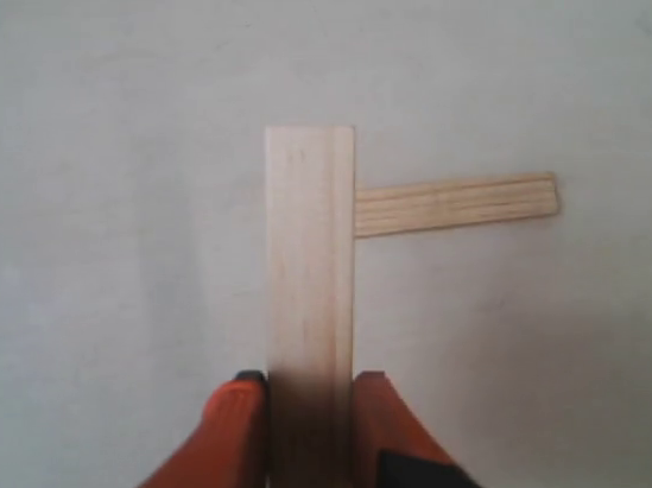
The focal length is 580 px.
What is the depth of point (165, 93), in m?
0.219
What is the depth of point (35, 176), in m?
0.206
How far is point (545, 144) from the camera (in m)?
0.242
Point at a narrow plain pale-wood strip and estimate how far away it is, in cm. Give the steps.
Location: (309, 160)
Opposite edges: (268, 348), (352, 348)
Size in pixels = 352 - 268 = 84 px
True size ≈ 1.5 cm
Depth = focal length × true size / size in pixels = 580 × 1.5 / 84 = 10.4 cm
